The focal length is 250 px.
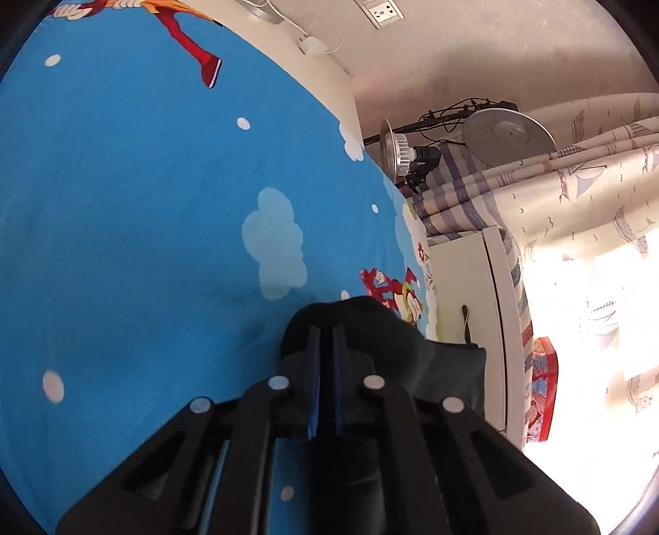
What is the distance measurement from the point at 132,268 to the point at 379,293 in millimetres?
237

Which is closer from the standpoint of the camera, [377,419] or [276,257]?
[377,419]

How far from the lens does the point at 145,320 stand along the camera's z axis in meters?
0.09

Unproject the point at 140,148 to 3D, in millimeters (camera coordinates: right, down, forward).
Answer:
(-99, -65, 94)

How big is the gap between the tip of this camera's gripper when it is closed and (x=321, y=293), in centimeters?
6.5

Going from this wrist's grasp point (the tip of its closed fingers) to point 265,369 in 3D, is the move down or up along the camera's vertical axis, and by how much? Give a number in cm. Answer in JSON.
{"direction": "down", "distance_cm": 2.1}

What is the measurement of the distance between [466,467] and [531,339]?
1.954 feet

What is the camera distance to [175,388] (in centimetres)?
9.0

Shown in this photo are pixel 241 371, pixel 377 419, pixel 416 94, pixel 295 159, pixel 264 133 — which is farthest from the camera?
pixel 416 94

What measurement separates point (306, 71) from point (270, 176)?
358 mm

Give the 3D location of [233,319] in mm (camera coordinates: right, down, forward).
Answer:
(-50, 26, 127)

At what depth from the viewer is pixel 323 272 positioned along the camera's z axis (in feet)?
0.66

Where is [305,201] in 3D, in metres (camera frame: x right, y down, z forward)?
(-0.019, -0.057, 0.203)

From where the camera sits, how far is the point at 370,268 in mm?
271

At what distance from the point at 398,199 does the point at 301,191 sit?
0.28 meters

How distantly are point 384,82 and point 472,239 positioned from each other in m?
0.55

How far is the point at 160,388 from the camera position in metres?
0.08

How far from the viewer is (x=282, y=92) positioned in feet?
0.69

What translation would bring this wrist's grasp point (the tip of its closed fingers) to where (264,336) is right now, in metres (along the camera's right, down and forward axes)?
(-0.037, 0.003, 0.010)

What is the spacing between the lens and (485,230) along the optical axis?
48.4 cm

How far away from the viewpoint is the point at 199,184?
12.4 centimetres

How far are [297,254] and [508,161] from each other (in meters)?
0.74

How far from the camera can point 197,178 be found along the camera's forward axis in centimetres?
12.4

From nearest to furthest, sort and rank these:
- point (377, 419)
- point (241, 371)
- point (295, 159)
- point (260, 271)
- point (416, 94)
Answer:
point (377, 419) → point (241, 371) → point (260, 271) → point (295, 159) → point (416, 94)

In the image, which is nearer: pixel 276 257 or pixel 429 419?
pixel 429 419

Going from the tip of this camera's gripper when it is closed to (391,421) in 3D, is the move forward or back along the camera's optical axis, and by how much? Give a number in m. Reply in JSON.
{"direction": "back", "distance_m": 0.072}
